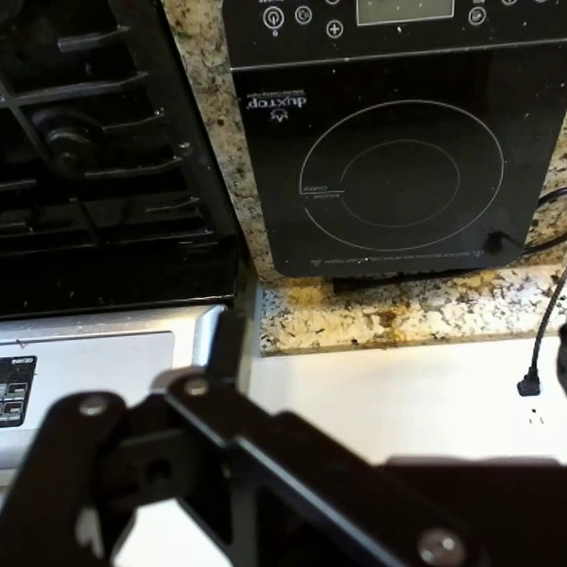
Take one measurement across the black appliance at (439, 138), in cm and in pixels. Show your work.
Real size ≈ 28.7 cm
Edges: (247, 138), (557, 138)
Size in the image = 557 - 247 = 310 px
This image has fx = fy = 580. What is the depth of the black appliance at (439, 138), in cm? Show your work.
Depth = focal length · real size / size in the image = 580 · 28.7 / 310 = 53.7 cm
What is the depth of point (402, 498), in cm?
7.6
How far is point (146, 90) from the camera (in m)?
0.548
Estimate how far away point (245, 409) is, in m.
0.105
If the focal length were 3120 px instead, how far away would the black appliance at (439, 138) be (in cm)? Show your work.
Depth = focal length · real size / size in the image = 3120 · 28.7 / 310 = 288.9 cm
